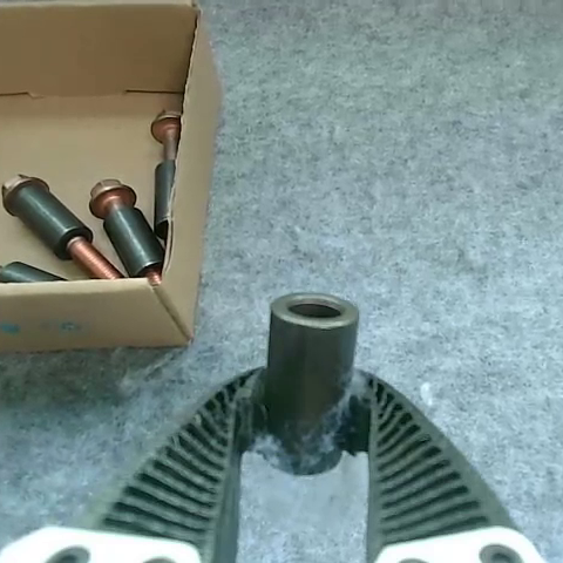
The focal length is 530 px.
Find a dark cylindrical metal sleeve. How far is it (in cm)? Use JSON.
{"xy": [140, 251], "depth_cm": 22.0}
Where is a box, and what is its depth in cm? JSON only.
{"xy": [59, 85], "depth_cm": 27.9}
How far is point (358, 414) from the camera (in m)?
0.114
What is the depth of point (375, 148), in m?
0.268
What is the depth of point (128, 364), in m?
0.215
